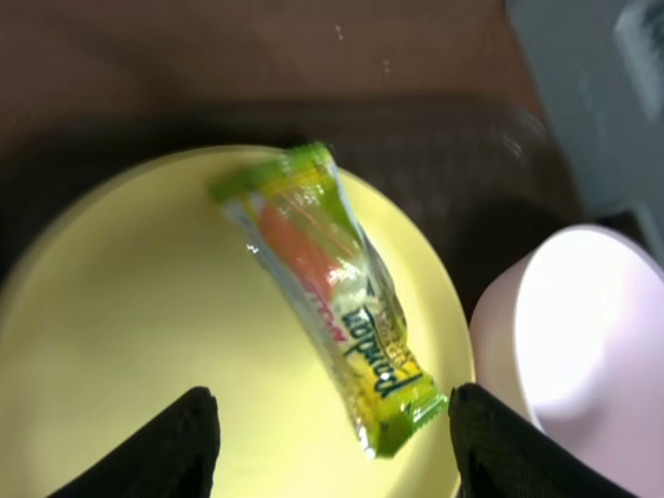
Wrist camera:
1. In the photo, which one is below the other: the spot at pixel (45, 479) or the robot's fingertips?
the spot at pixel (45, 479)
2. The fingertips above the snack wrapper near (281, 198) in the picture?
no
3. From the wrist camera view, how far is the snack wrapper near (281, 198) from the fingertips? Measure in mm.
110 mm
